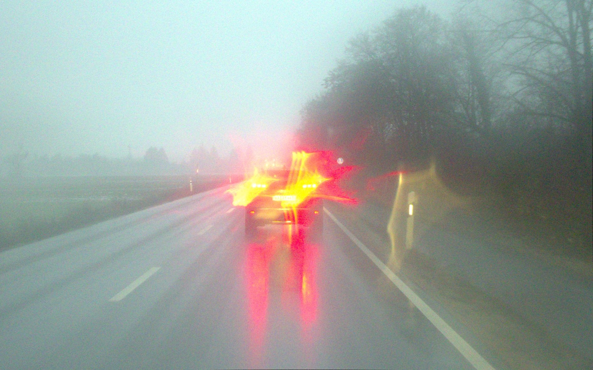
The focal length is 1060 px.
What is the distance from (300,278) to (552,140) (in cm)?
773

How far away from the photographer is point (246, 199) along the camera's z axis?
73.9 feet

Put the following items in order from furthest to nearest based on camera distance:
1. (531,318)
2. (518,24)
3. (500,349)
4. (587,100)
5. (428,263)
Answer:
(518,24)
(587,100)
(428,263)
(531,318)
(500,349)

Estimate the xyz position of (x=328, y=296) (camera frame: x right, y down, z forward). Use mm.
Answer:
(730, 2458, 22647)

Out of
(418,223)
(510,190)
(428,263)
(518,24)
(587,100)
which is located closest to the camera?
(428,263)

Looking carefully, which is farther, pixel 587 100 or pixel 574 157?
pixel 587 100

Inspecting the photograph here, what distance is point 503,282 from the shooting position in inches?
618

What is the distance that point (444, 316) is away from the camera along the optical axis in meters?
10.8

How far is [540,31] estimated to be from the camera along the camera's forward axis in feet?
126

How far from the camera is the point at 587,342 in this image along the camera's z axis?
10.4m

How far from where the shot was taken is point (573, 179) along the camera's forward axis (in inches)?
910

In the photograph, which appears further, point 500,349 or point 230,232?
point 230,232

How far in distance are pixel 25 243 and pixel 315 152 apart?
699cm

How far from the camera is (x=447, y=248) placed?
19.5 m

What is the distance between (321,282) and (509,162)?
28.7 ft

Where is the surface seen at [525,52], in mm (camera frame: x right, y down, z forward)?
(8431, -4665, 38657)

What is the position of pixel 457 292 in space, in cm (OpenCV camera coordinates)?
(217, 147, 1406)

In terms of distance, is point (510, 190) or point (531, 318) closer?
point (531, 318)

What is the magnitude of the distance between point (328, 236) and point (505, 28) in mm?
17891

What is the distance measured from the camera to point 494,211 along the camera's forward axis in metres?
31.6

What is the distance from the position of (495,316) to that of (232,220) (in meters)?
11.4

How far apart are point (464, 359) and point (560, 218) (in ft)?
50.6

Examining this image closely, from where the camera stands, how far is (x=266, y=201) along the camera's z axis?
22564 mm
